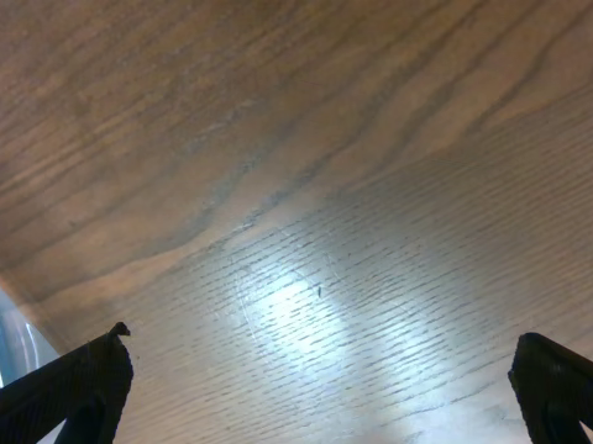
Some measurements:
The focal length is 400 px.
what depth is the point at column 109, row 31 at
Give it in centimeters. 19.6
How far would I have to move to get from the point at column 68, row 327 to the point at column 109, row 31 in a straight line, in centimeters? 18.0
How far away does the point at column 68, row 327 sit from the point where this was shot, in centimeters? 26.0
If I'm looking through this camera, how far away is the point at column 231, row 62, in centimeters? 19.7
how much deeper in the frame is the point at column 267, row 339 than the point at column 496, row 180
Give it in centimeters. 4.5
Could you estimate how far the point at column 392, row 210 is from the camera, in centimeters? 21.8
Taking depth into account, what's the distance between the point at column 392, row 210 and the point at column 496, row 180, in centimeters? 5.7
